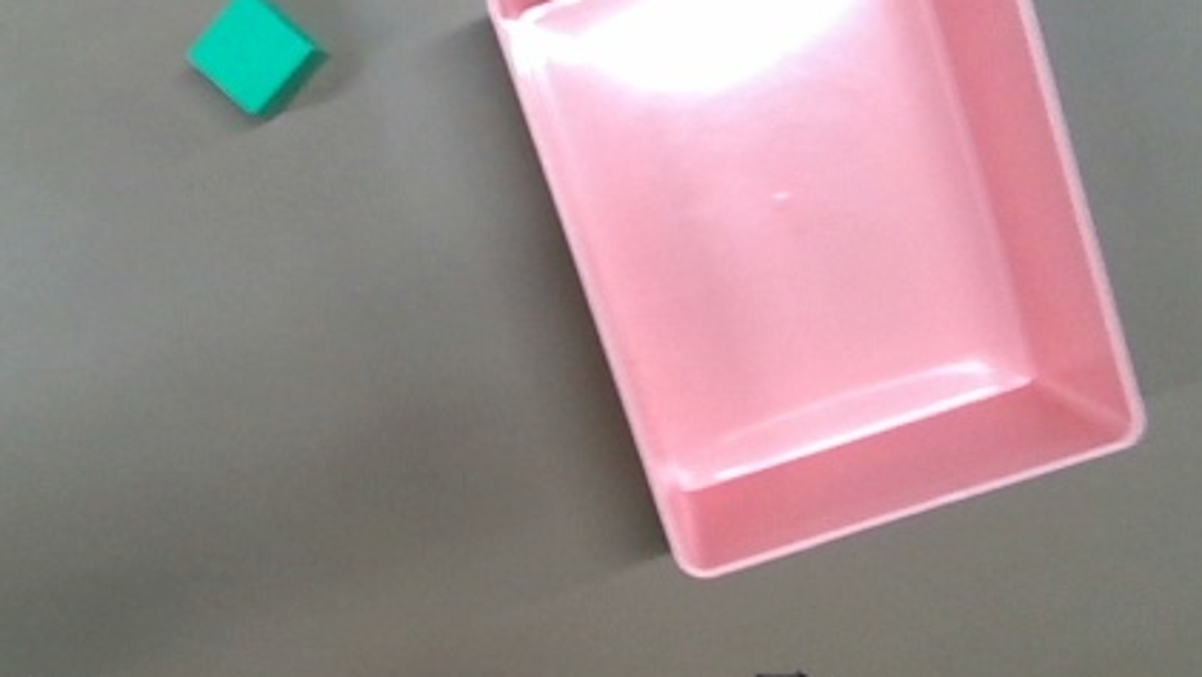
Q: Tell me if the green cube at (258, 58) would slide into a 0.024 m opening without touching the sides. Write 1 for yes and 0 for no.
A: 0
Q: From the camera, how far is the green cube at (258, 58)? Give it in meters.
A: Somewhere near 0.587 m.
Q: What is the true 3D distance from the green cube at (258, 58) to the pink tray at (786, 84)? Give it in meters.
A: 0.291 m or so.
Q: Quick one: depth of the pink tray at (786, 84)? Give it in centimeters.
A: Depth: 62.0 cm.
